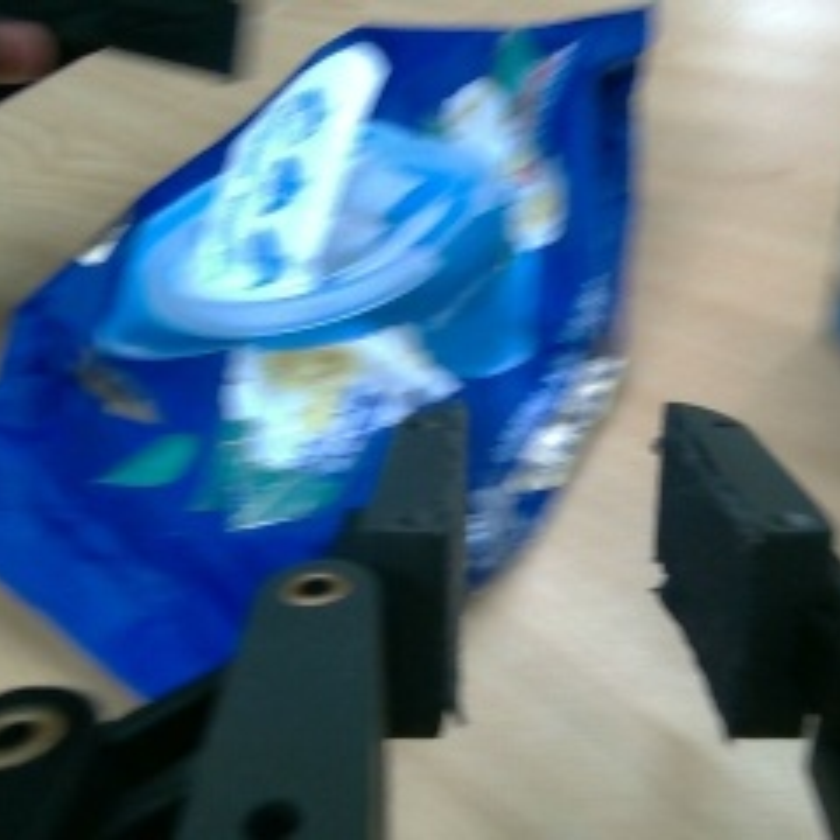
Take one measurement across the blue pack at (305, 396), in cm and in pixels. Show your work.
True span ≈ 18.9 cm
Edge pixels: (53, 621), (628, 110)
Span in the image = sqrt((628 - 53)^2 + (621 - 110)^2) = 769 px
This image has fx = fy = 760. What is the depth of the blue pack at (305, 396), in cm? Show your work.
Depth = focal length * true span / span in the image = 760 * 18.9 / 769 = 18.7 cm
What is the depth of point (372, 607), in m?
0.066
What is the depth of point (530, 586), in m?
0.163
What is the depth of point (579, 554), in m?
0.166
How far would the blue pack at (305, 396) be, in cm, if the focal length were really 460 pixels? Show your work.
Depth = focal length * true span / span in the image = 460 * 18.9 / 769 = 11.3 cm
